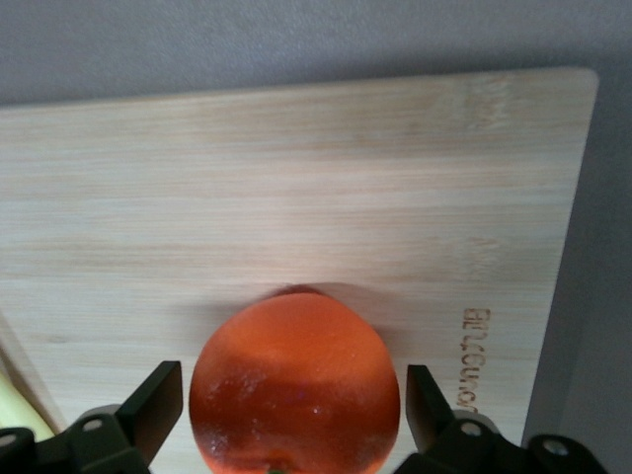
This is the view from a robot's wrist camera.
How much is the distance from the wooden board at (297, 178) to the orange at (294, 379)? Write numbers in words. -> Seven centimetres
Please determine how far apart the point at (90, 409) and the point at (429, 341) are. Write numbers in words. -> Nineteen centimetres
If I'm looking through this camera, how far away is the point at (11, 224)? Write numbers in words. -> Sixteen centimetres
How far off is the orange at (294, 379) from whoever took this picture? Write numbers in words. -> Twelve centimetres
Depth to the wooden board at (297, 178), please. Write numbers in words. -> Fourteen centimetres
